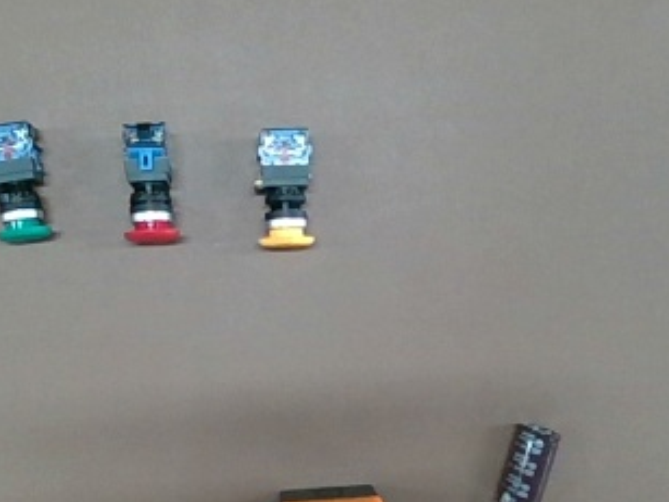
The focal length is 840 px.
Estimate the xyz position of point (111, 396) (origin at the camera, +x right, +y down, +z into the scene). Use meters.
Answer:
(-0.163, 0.107, 0.599)

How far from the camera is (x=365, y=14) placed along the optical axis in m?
0.616

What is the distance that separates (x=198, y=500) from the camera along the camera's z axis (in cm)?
60.7

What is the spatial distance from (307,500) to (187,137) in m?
0.273

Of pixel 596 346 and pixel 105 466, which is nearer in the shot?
pixel 105 466

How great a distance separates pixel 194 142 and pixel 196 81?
1.67 inches

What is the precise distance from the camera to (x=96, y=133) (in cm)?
59.7

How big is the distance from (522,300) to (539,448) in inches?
4.25

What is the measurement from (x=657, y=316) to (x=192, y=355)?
1.134 feet

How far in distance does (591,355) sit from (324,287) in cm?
20.6

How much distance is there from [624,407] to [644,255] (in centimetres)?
11.4

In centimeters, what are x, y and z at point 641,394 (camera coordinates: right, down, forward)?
(22.9, 10.9, 64.3)

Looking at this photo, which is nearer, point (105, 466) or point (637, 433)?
point (105, 466)

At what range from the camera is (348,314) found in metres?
0.618

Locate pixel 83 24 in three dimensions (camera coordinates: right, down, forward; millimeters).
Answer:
(-177, -158, 595)

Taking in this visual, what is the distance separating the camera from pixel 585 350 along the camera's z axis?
0.637 m

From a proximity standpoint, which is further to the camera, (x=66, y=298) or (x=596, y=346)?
(x=596, y=346)

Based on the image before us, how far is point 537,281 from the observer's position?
24.91 inches

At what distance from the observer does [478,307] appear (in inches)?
24.73

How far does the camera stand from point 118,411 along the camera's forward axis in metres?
0.600

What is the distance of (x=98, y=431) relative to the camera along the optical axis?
59.8 cm
